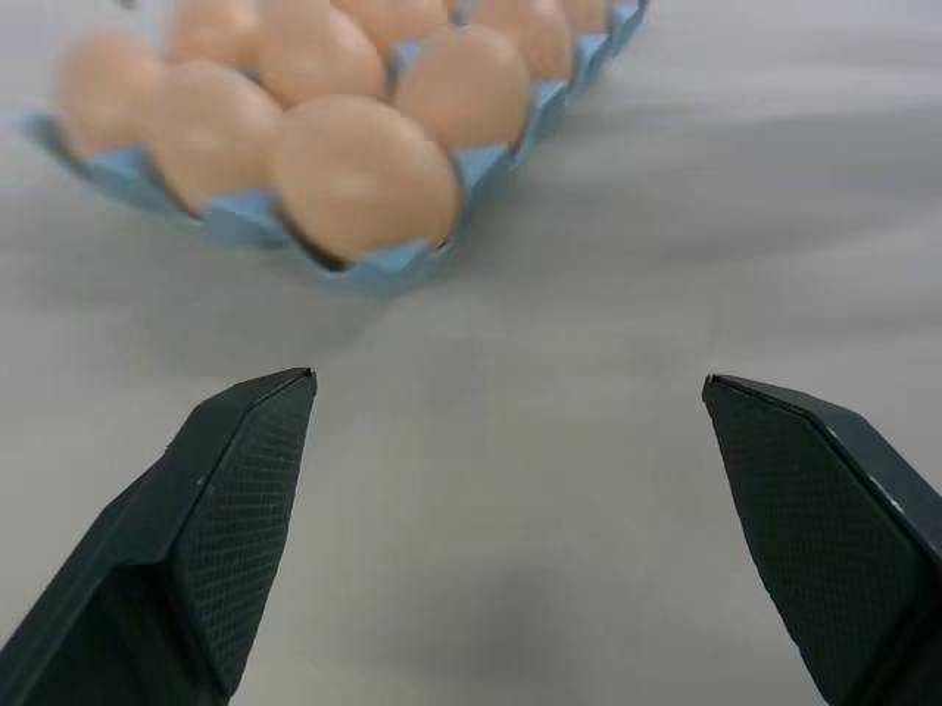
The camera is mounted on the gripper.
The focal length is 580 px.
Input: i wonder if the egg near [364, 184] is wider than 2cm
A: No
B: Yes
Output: B: Yes
